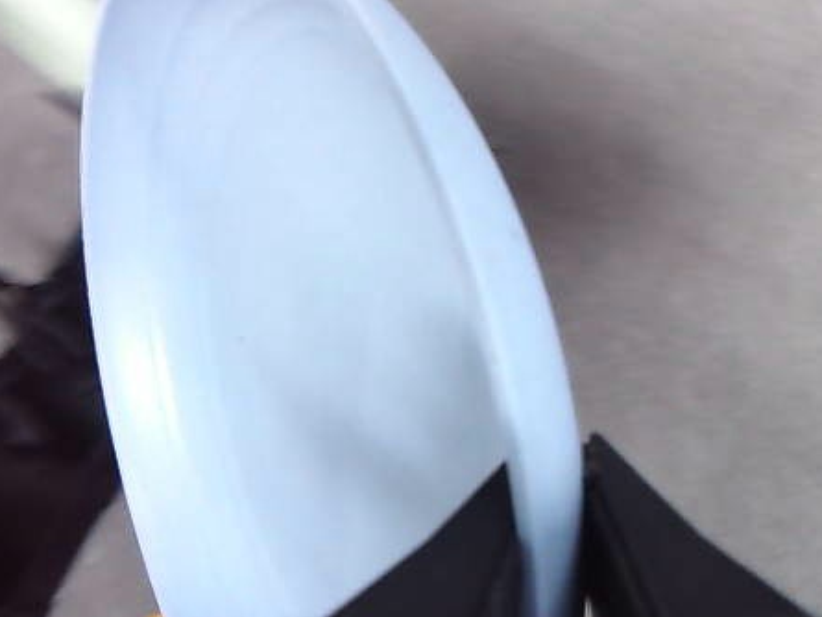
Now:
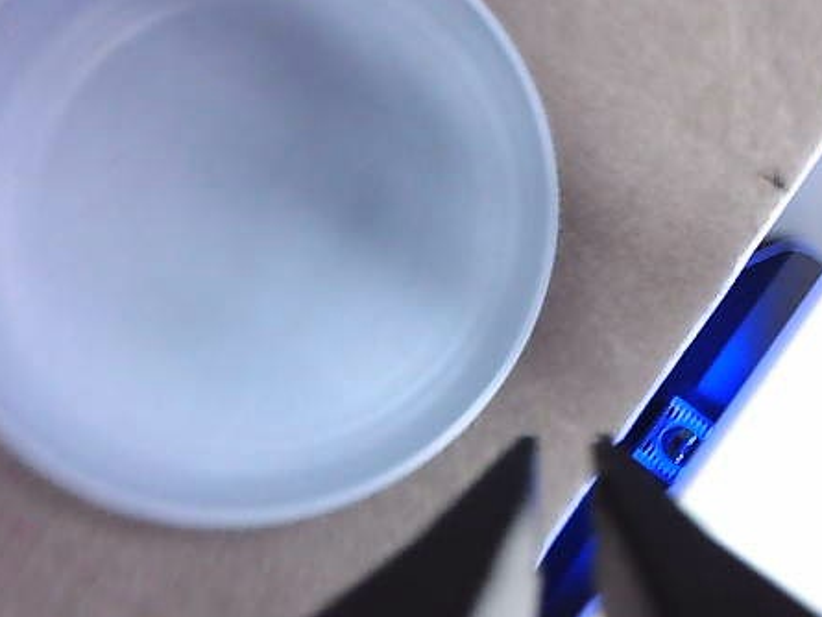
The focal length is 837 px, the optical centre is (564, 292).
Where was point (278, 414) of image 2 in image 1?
hidden
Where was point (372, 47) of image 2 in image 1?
[627, 324]
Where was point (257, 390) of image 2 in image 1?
hidden
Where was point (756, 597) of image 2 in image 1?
on the gripper
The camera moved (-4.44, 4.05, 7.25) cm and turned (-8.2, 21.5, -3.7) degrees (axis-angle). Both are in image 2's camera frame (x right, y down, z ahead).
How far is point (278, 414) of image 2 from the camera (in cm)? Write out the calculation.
In image 1: hidden, so can't triangulate
Estimated depth: about 27.3 cm
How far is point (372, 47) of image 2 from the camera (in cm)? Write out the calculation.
In image 1: (627, 324)
Lens distortion: small
With the camera's turn undone = (627, 324) rotated by (8.2, -21.5, 3.7) degrees = (306, 195)
Shift in y = 195 - 47 = 148 px
Pixels from centre = 195 - 292 = -97 px
Depth = (focal length * move down - pixels from centre * move ahead) / shift = (837 * 4.05 - (-97) * 7.25) / 148 = (3389.85 - (-703.25)) / 148 = 4093.1 / 148 = 27.7 cm
